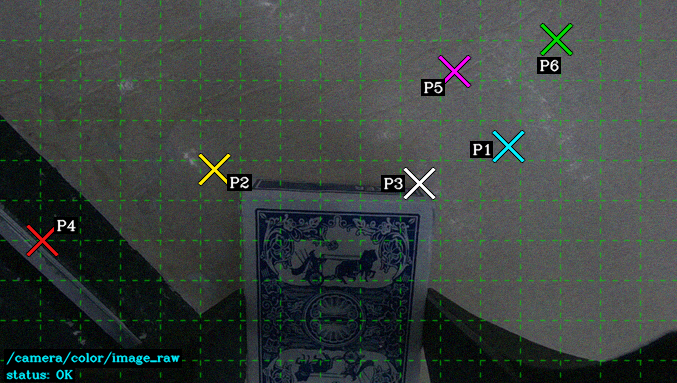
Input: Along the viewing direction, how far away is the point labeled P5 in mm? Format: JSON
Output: {"result_mm": 137}
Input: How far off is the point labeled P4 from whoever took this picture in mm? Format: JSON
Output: {"result_mm": 151}
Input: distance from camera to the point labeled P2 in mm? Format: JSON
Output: {"result_mm": 142}
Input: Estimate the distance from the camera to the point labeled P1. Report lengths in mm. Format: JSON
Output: {"result_mm": 143}
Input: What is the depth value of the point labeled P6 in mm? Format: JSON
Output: {"result_mm": 135}
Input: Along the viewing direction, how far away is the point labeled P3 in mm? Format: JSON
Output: {"result_mm": 146}
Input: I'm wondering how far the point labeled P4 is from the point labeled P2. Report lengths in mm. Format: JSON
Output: {"result_mm": 77}
